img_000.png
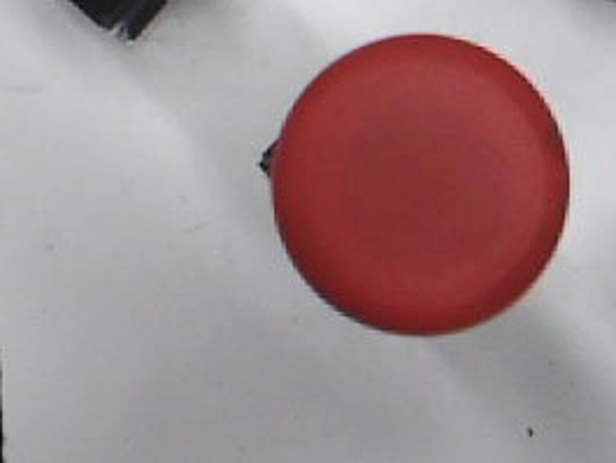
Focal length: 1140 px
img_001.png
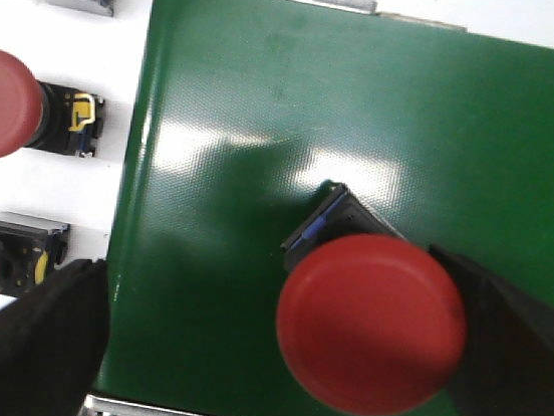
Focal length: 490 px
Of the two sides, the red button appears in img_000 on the right.
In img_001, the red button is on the right.
